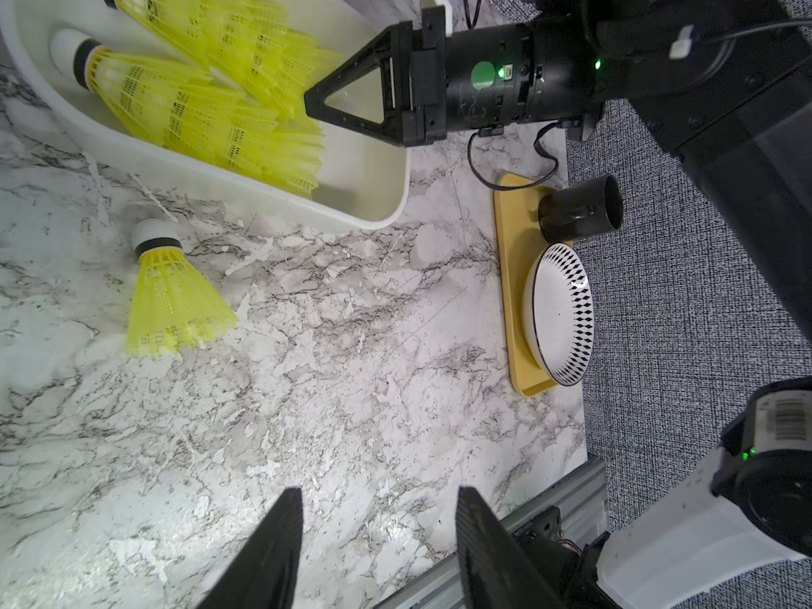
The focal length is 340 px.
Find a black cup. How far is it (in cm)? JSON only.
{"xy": [582, 210], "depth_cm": 50.8}
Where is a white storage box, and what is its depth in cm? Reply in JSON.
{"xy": [362, 193], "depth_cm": 33.3}
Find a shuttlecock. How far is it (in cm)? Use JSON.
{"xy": [176, 110], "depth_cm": 21.3}
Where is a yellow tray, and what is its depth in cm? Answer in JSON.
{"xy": [524, 244], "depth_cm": 52.6}
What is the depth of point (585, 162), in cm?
69.5
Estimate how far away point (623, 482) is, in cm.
64.8
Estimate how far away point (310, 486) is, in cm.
29.0
